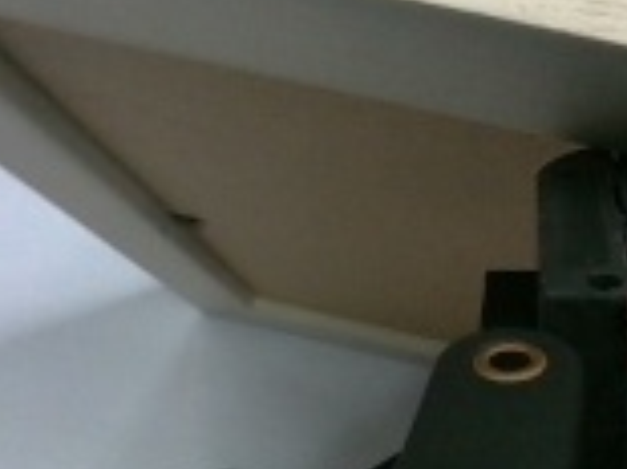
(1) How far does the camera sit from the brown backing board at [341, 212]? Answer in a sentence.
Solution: In camera coordinates, the brown backing board at [341, 212] has a depth of 186 mm.
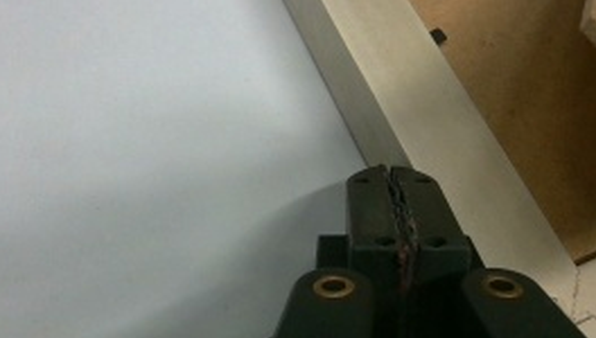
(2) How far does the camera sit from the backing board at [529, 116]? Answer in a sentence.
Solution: In camera coordinates, the backing board at [529, 116] has a depth of 162 mm.
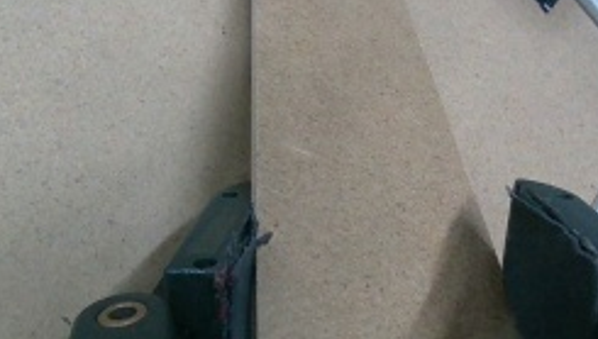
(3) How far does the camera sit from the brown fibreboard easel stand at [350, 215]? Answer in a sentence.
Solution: In camera coordinates, the brown fibreboard easel stand at [350, 215] has a depth of 97 mm.
